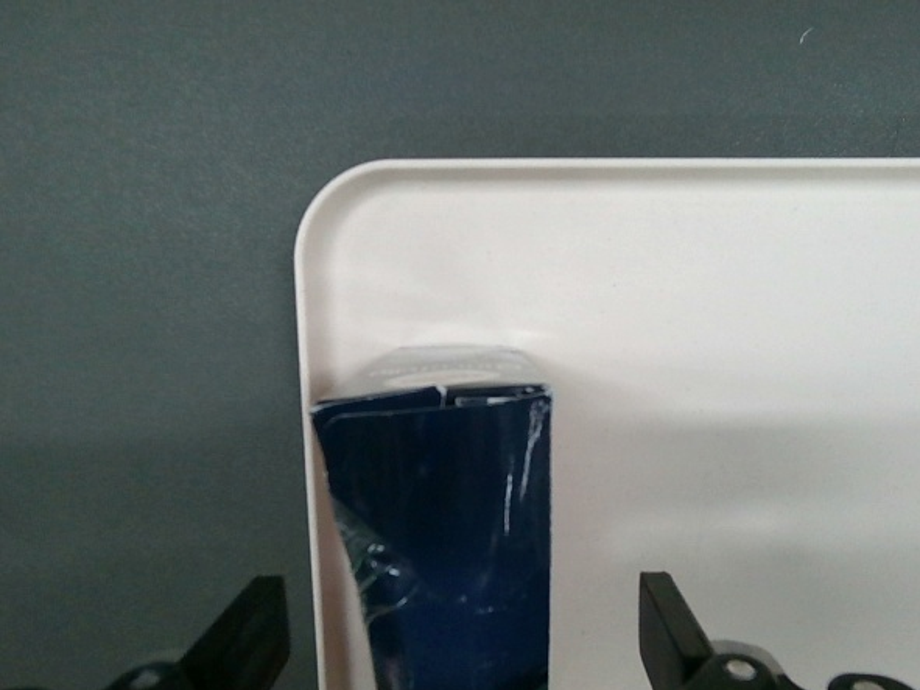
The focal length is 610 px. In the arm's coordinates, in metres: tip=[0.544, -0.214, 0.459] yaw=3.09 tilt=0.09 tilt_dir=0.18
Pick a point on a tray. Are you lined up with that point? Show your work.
Tray: at (763, 335)
Going straight down, the gripper lands at: (457, 575)
Gap right in the image ≈ 0.093 m
Gap up in the image ≈ 0.060 m
Image right, in the arm's axes = (cos(yaw), sin(yaw)) = (cos(3.09), sin(3.09)) = (-0.999, 0.052)
Image up, in the arm's axes = (-sin(yaw), cos(yaw)) = (-0.052, -0.999)
Move = gap right * image right + gap up * image up = 0.093 * (-0.999, 0.052) + 0.060 * (-0.052, -0.999) = (-0.096, -0.055) m
Target = tip + move = (0.544, -0.214) + (-0.096, -0.055) = (0.448, -0.269) m
Distance to move = sqrt((-0.096)^2 + (-0.055)^2) = 0.111 m
Lined up (within 0.02 m)? 0.111 >= 0.02, so no
